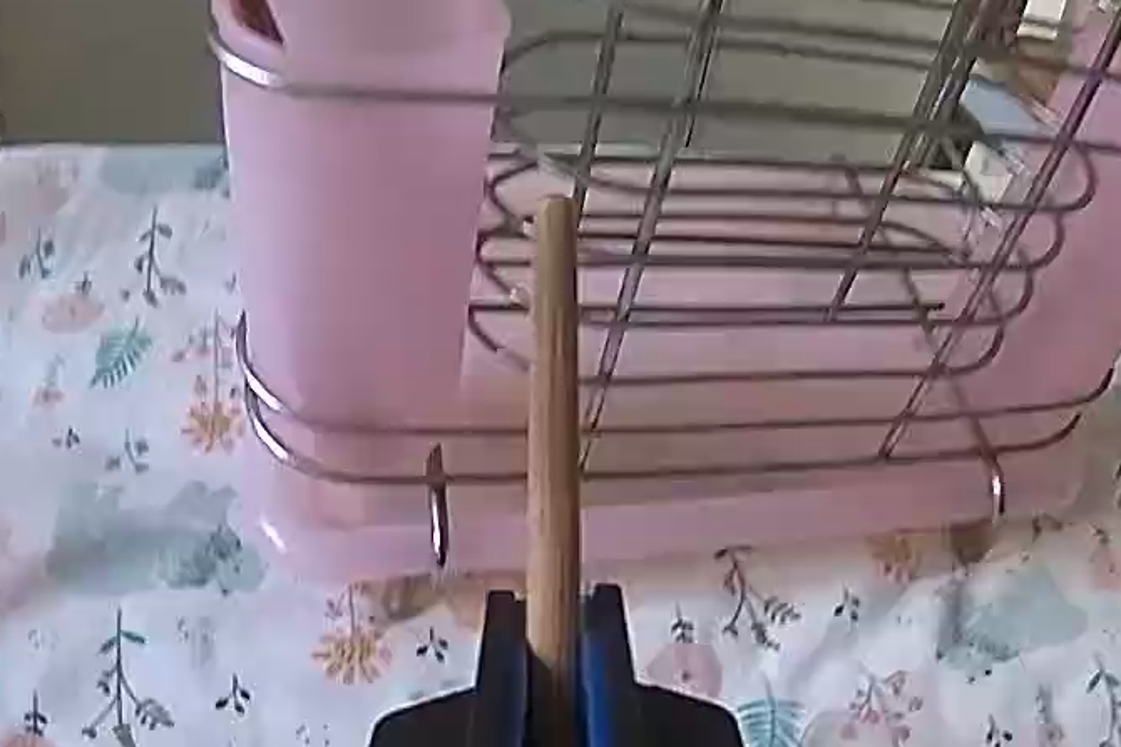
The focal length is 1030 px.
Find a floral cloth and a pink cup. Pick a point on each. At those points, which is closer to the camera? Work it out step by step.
Floral cloth: pixel (94, 685), depth ≈ 24.7 cm
Pink cup: pixel (355, 201), depth ≈ 21.0 cm
Compare the depths: 21.0 < 24.7
Closer to the camera: pink cup
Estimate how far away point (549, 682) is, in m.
0.109
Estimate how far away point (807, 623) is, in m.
0.294
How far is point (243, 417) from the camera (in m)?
0.319
